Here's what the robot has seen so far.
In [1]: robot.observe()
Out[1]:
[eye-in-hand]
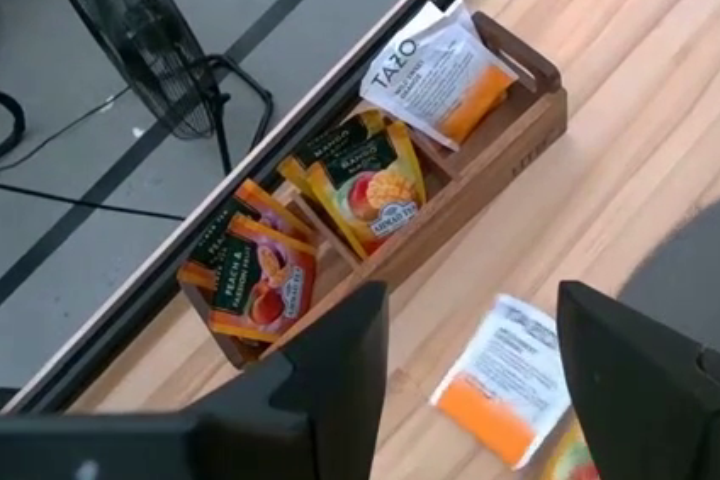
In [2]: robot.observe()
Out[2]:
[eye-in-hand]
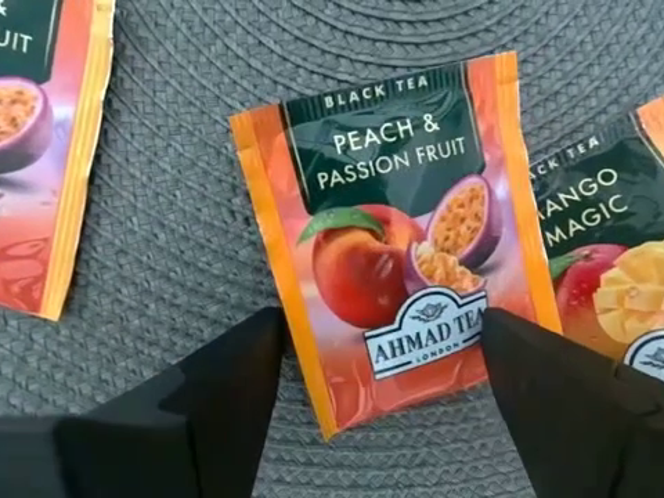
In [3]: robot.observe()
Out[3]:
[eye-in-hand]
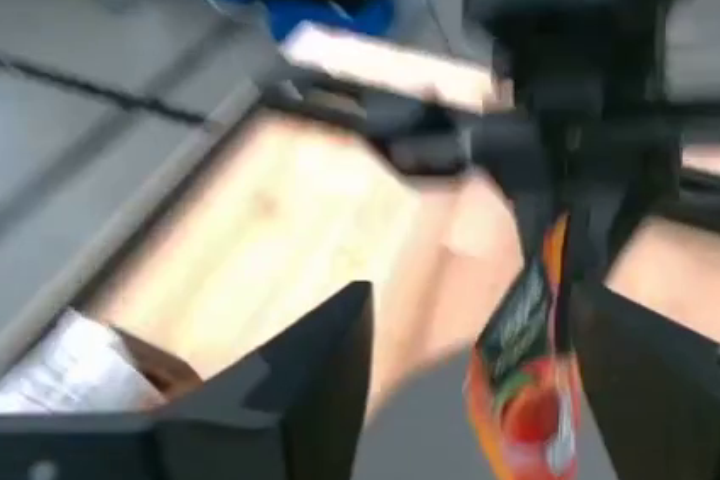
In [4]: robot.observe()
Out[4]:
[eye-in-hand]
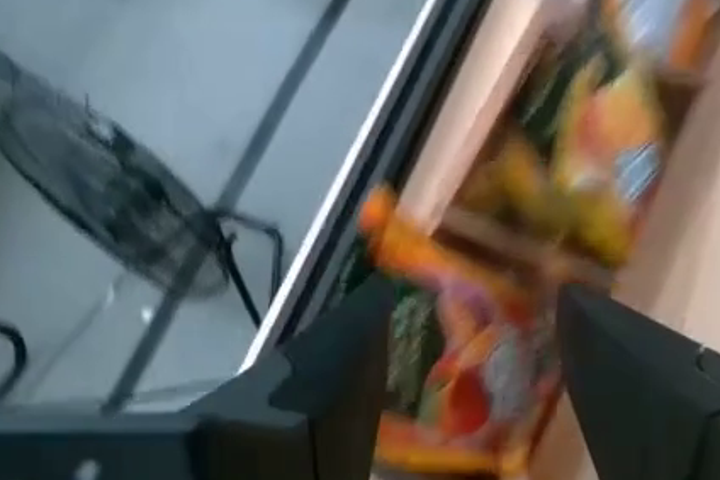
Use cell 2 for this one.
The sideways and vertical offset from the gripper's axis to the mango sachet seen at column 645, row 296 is 2.3 inches to the right and 0.5 inches up.
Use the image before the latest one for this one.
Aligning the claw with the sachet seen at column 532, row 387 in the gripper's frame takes 0.8 inches to the right and 1.9 inches down.
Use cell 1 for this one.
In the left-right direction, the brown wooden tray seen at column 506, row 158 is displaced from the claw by 1.5 inches to the right.
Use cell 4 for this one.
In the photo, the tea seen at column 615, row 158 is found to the right of the gripper.
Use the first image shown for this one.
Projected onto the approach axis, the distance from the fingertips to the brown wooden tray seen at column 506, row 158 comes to 8.8 inches.
